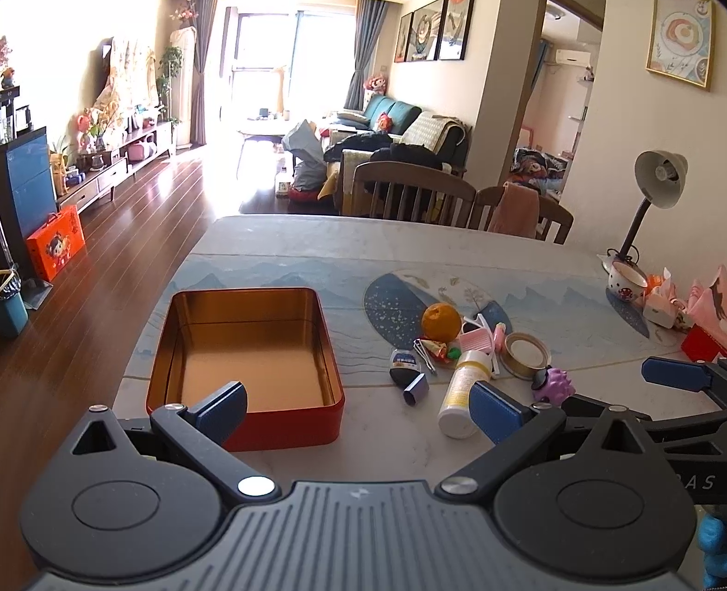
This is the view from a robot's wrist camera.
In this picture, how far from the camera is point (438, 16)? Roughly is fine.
233cm
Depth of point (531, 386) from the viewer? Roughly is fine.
40cm
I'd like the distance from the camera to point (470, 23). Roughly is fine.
189cm
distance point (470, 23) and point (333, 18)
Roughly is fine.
269cm
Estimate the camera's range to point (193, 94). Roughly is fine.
366cm
